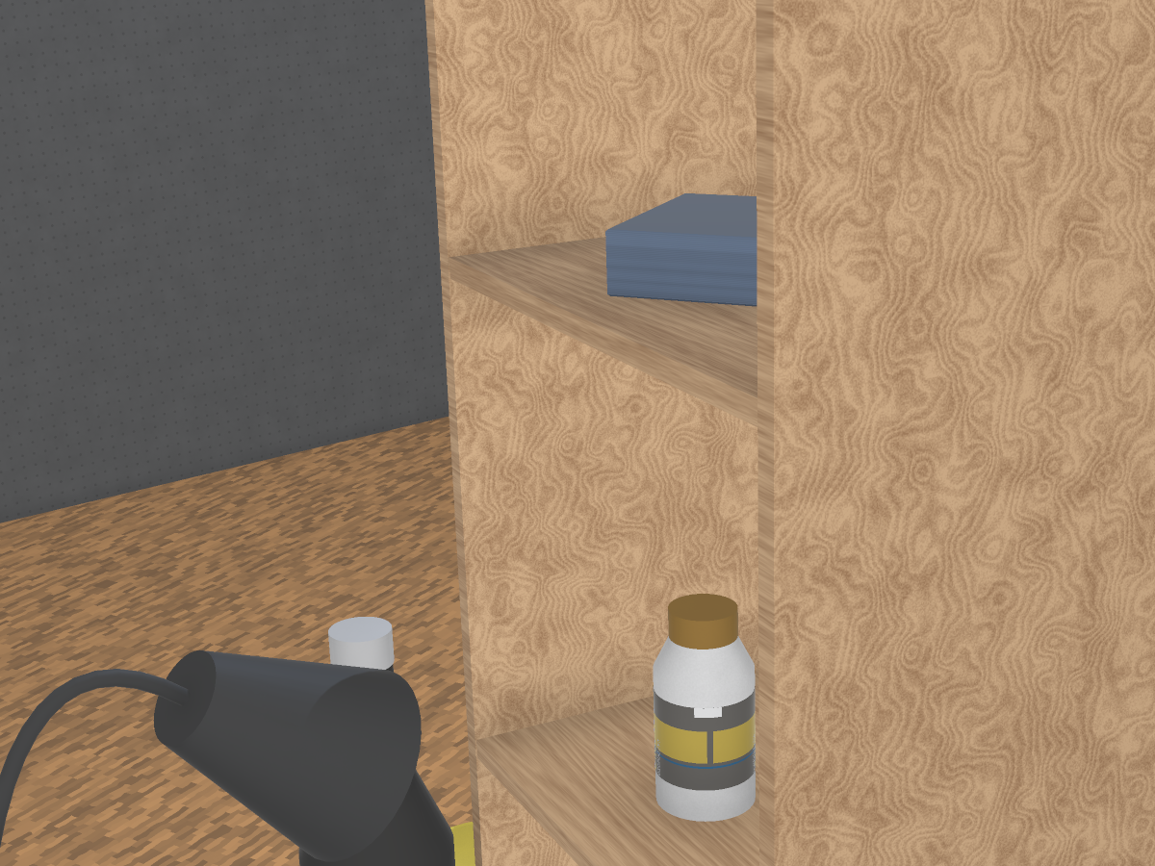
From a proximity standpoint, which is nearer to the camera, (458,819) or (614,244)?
(614,244)

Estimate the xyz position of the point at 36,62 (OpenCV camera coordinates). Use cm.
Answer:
(-108.4, -74.3, 359.5)

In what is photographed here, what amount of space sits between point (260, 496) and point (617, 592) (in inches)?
121.41

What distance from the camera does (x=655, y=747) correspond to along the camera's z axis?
0.786 meters

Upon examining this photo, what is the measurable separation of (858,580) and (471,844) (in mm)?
653

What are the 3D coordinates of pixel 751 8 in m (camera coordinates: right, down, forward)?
(0.079, -0.194, 0.821)

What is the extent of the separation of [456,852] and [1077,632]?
63.0cm

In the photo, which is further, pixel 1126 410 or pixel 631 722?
pixel 631 722

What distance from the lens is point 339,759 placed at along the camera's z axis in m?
0.729

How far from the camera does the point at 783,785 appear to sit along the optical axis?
0.596 meters

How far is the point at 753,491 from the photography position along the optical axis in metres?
0.891

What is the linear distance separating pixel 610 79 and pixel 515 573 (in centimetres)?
23.2

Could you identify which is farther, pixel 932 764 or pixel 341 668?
pixel 341 668

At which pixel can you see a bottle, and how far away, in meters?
[705,712], 0.762 meters

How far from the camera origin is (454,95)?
2.523ft

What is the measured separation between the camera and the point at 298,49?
393.4cm

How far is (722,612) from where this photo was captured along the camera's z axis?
2.509 ft

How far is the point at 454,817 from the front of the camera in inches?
99.52
